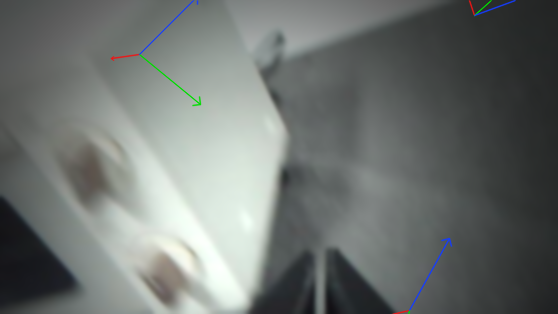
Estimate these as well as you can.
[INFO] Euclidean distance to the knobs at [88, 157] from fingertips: 177 millimetres
